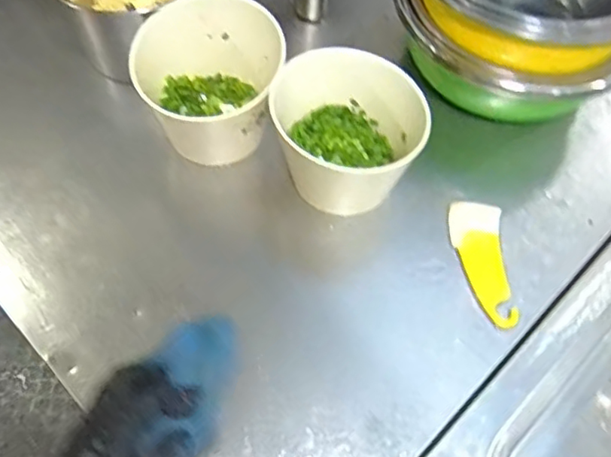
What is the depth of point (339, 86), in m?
0.510
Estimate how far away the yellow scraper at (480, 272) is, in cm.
56.5
